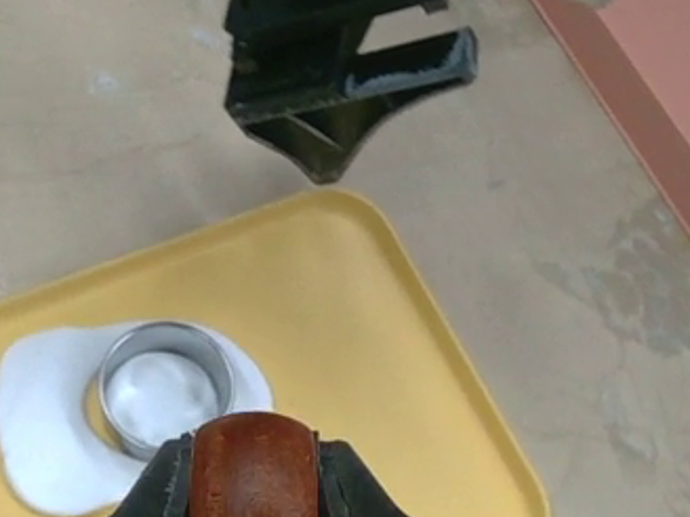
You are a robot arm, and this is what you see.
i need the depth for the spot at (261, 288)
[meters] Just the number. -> 0.472
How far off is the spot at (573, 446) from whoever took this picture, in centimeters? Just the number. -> 48.3
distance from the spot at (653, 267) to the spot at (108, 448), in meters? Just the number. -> 0.328
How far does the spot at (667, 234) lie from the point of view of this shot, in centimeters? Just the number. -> 56.1
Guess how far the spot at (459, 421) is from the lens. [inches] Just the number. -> 18.5
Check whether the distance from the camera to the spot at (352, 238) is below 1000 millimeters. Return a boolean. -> True
